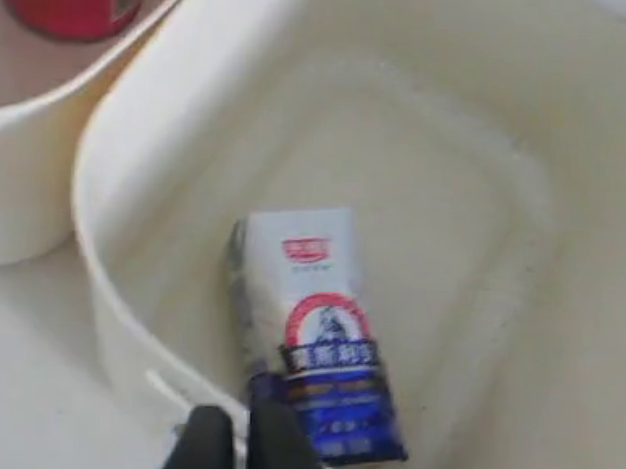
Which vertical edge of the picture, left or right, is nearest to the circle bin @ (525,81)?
right
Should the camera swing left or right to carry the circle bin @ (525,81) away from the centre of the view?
left
